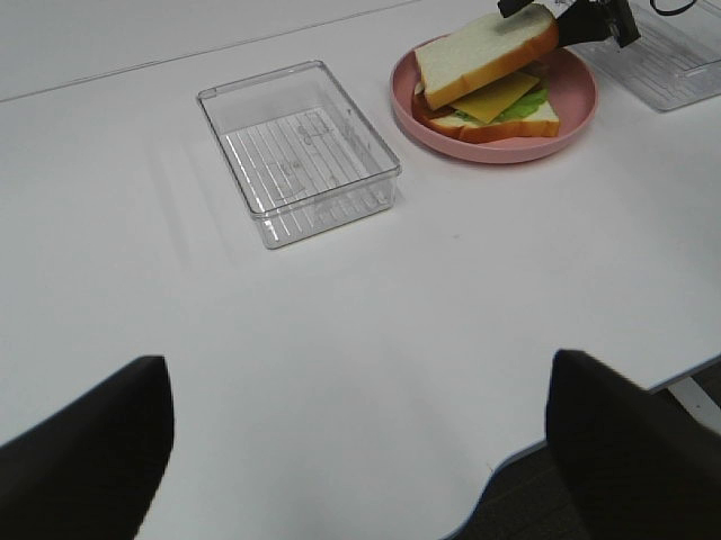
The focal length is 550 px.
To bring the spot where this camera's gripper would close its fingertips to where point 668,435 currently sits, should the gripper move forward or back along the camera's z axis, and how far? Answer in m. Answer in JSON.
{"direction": "back", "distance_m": 0.038}

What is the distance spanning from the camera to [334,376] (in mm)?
392

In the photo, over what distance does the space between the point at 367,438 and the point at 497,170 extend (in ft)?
0.94

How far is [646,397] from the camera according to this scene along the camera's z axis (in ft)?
0.32

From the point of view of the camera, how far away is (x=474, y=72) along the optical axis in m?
0.53

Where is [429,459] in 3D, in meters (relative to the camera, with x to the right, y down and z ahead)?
(0.045, 0.135, 0.352)

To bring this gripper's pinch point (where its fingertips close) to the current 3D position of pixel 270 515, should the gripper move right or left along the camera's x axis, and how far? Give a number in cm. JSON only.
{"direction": "left", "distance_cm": 5.2}

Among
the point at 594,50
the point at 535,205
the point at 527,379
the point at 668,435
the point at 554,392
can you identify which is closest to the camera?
the point at 668,435

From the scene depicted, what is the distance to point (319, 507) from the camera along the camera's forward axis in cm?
33.5

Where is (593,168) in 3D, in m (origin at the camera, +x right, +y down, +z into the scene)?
(0.221, -0.073, 0.528)

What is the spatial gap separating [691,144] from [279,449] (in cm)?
47.7

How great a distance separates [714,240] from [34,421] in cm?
53.4

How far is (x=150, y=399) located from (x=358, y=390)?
0.29m

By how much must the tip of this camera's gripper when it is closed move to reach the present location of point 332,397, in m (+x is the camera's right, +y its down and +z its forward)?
(-0.017, 0.073, 0.261)

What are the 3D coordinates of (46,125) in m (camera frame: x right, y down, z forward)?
(-0.331, -0.128, 0.596)

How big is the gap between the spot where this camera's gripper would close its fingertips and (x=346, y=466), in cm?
25.4

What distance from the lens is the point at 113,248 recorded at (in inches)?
18.84

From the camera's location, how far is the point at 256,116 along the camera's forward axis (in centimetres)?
58.3

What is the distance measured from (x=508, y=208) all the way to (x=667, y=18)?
0.40m

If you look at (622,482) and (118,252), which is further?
(118,252)

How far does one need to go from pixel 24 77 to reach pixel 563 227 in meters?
0.62

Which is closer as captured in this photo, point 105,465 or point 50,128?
point 105,465

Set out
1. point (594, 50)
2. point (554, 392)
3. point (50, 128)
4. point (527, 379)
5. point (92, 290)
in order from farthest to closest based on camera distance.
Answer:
1. point (594, 50)
2. point (50, 128)
3. point (92, 290)
4. point (527, 379)
5. point (554, 392)

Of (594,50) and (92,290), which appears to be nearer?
(92,290)

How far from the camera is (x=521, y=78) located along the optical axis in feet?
1.84

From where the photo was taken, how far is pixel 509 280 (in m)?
0.44

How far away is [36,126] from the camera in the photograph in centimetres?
59.5
